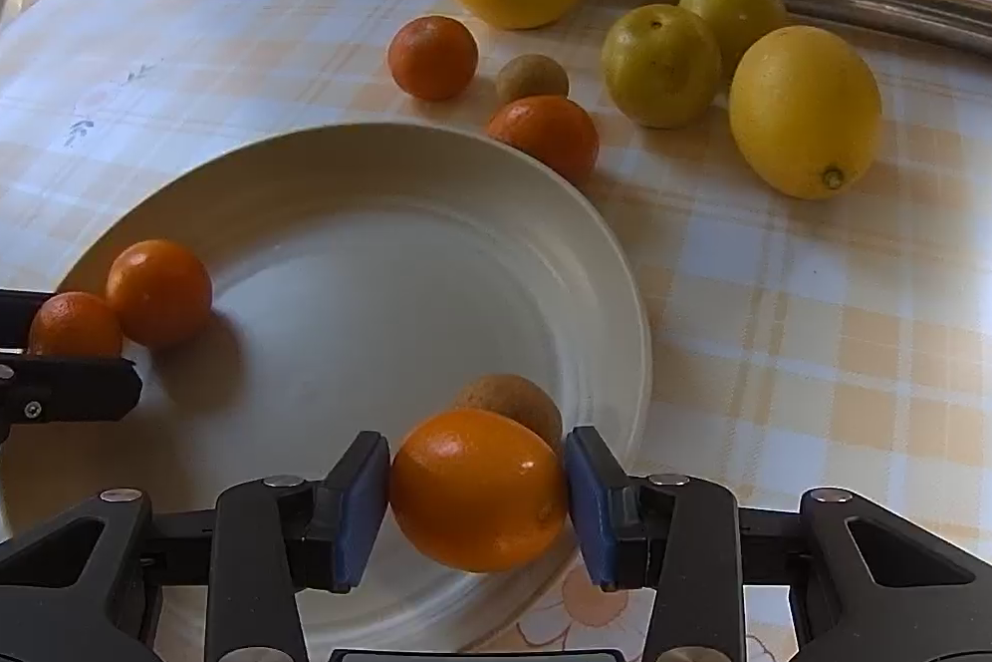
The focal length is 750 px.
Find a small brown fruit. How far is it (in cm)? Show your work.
Pixel: (524, 78)
Edges: (495, 82), (565, 72)
Span in pixels = √((565 − 495)² + (82 − 72)²) = 71 px
Real span ≈ 2.8 cm
Distance = focal length × real span / span in pixels = 750 × 2.8 / 71 = 29.6 cm
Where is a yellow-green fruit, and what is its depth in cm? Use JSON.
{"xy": [807, 100], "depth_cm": 21.7}
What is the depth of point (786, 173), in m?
0.228
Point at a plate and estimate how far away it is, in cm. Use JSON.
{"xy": [386, 262], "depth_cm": 25.0}
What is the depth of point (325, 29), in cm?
37.3
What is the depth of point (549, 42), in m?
0.335
